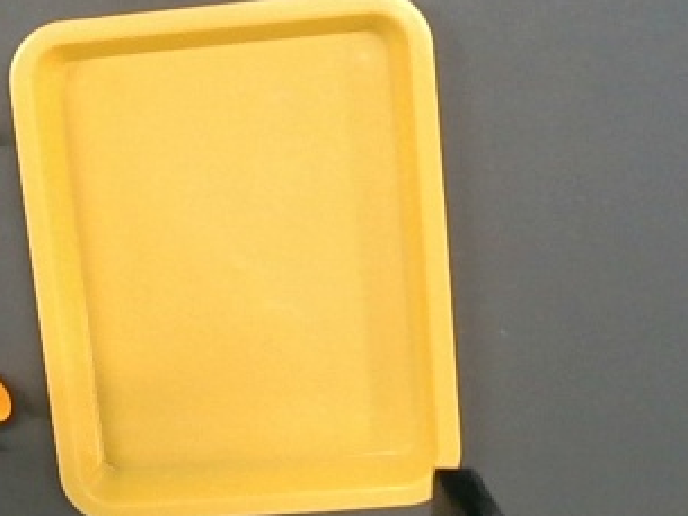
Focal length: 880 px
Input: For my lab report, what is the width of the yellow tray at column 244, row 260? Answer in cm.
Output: Around 26.7cm across.
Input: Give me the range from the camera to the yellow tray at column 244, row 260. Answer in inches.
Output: Around 23.0in.
